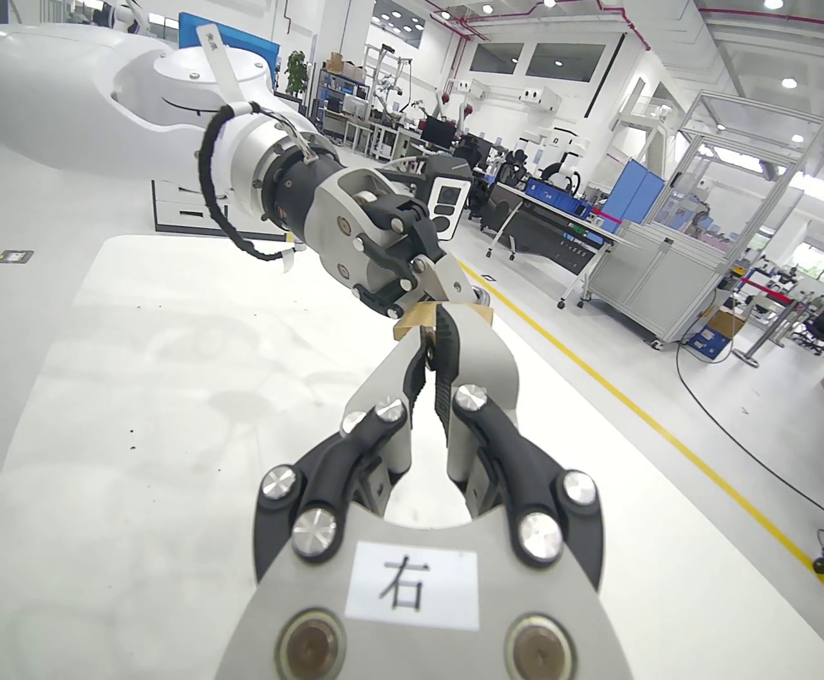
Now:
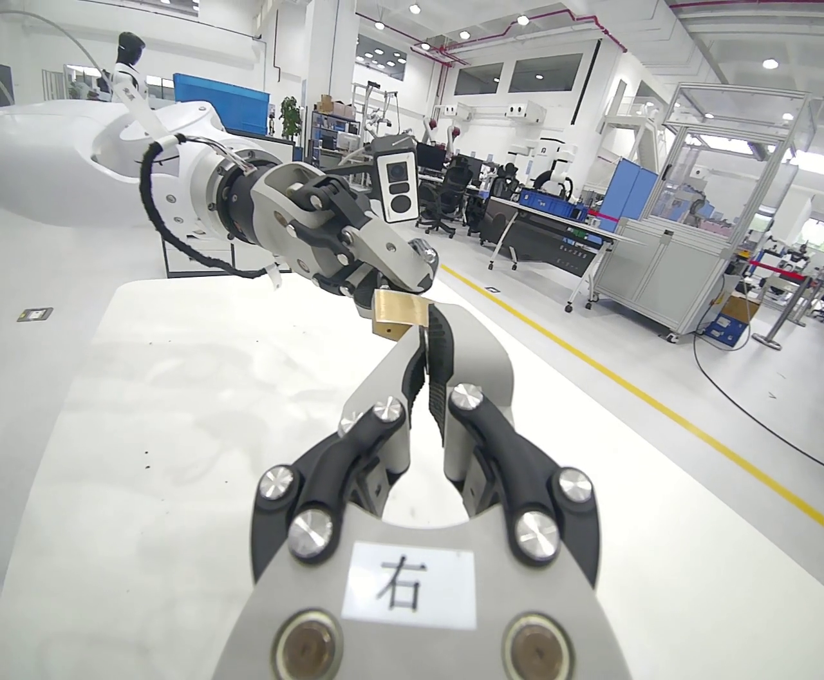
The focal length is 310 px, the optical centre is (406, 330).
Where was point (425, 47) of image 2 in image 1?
[445, 16]
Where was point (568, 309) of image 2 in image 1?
[560, 305]
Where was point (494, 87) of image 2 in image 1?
[511, 68]
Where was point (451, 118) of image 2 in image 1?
[464, 94]
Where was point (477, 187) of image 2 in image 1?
[484, 170]
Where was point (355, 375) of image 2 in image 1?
[356, 361]
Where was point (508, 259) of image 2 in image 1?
[506, 248]
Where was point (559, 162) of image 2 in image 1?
[569, 155]
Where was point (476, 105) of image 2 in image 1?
[490, 84]
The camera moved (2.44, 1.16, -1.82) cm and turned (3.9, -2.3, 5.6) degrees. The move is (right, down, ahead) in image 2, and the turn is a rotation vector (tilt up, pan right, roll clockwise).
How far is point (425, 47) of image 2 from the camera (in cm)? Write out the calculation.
In image 1: (445, 16)
Lens distortion: too large to triangulate
Depth ≈ 562.3 cm
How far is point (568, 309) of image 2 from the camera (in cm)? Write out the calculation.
In image 1: (560, 305)
Lens distortion: small
Without the rotation = (560, 305) rotated by (-3.9, 2.3, -5.6) degrees = (573, 310)
Shift in x = 573 - 568 = 5 px, too small to triangulate
Depth ≈ 263.5 cm
